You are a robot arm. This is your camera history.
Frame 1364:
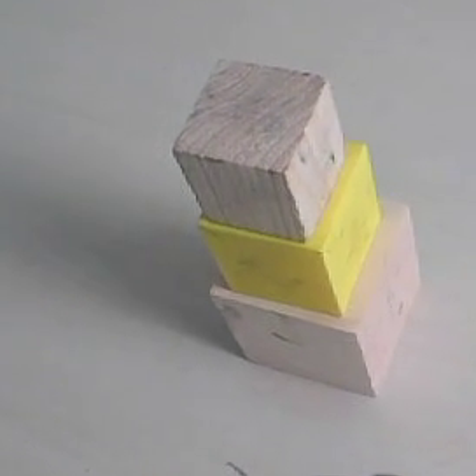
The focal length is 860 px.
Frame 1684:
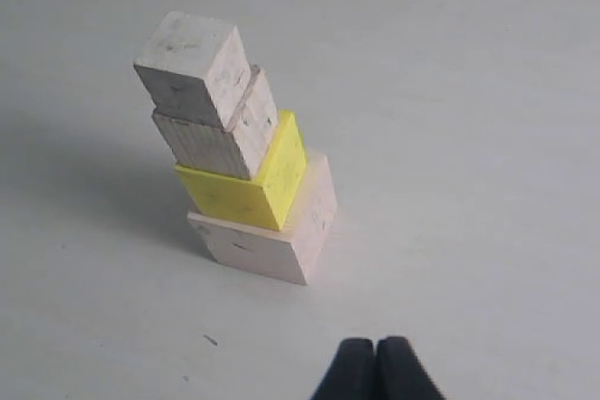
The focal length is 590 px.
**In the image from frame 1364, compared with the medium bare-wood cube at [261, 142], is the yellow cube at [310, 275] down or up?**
Down

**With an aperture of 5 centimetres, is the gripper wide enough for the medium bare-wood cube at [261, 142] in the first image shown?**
No

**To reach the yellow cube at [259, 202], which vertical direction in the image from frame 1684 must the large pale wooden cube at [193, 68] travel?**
Down

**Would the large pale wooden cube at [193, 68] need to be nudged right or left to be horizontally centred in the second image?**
Right

